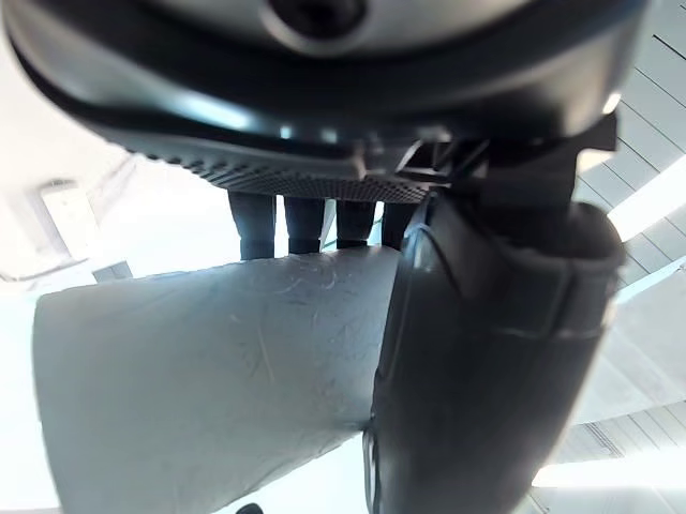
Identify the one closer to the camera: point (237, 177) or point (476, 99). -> point (476, 99)
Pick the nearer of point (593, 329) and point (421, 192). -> point (593, 329)
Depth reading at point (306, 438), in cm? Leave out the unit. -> 9
